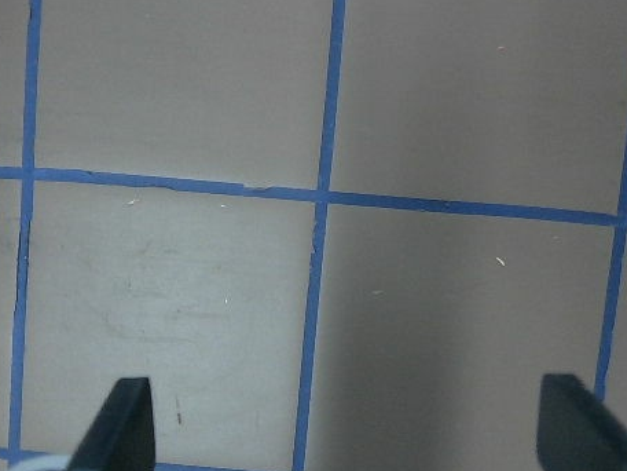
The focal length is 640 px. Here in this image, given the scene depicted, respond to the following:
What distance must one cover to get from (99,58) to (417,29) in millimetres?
252

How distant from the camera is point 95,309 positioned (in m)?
0.52

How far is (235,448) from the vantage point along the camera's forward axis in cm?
53.4

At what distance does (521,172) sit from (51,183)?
14.84 inches

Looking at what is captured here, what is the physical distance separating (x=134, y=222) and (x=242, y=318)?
118 millimetres

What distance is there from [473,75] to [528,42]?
0.05 meters

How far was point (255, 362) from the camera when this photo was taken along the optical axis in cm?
52.8

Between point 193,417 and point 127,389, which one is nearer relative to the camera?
point 127,389

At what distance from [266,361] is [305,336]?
3.9 centimetres

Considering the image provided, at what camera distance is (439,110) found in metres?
0.51

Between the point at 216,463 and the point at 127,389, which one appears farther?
the point at 216,463

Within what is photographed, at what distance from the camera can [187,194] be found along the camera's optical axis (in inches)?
20.30

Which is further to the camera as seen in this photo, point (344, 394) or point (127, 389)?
point (344, 394)

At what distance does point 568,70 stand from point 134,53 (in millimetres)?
342

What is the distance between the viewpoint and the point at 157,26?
1.653ft

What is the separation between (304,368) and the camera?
1.733 feet

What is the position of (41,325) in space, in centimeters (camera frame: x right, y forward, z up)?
(-22.4, 52.5, -7.4)

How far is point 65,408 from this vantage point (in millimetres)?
531

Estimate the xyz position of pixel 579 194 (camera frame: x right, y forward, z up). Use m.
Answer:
(0.211, 0.515, 0.032)

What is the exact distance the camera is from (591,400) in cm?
12.9

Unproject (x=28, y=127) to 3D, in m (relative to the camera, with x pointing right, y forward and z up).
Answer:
(-0.229, 0.511, 0.087)
